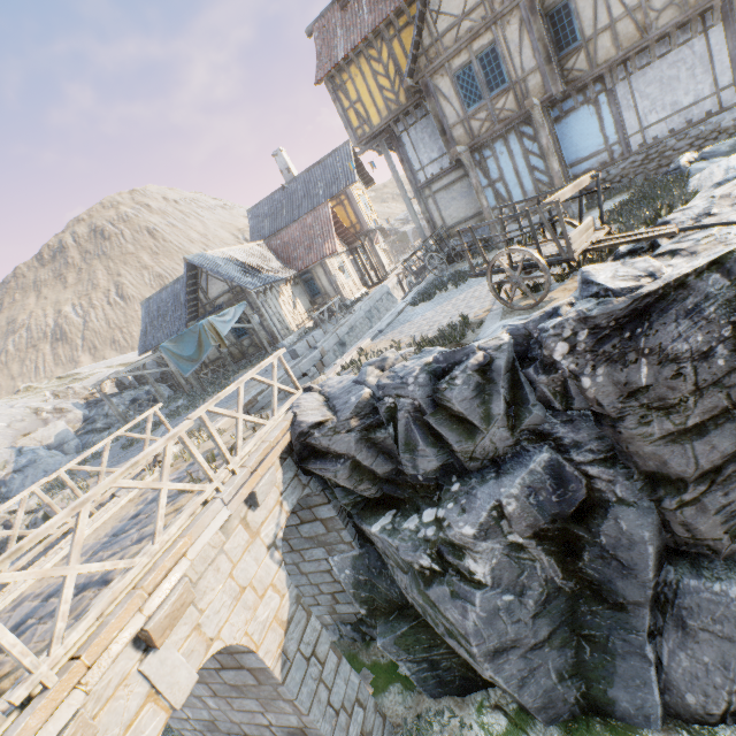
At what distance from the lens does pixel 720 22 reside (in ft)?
36.1

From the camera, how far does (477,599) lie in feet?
19.7

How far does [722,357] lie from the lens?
4625 millimetres

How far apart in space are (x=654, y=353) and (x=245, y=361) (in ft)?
63.1

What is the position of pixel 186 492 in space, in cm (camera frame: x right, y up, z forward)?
(-316, -218, 642)

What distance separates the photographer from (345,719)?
20.9 feet

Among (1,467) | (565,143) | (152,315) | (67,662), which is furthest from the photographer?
(152,315)

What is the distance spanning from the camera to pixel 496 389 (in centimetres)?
577

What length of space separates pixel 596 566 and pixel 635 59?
15.5 metres

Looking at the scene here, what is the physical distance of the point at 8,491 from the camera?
15555mm

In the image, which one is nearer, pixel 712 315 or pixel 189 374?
pixel 712 315

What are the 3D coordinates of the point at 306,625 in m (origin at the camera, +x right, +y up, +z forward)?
(-1.06, -4.42, 6.33)

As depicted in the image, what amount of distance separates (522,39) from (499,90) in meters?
1.39

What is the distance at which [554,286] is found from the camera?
24.0ft

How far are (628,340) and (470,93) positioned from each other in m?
12.7

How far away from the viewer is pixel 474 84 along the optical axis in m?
13.1

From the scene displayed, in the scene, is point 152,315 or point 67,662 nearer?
point 67,662

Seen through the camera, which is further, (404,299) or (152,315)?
(152,315)

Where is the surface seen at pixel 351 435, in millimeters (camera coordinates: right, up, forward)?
(-306, -1236, 6762)

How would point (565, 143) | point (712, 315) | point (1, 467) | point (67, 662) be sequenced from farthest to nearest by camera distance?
point (1, 467) > point (565, 143) > point (712, 315) > point (67, 662)

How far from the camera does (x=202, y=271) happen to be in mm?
19812

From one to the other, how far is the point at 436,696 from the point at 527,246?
9510mm

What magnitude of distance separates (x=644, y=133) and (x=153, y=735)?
19.3 meters
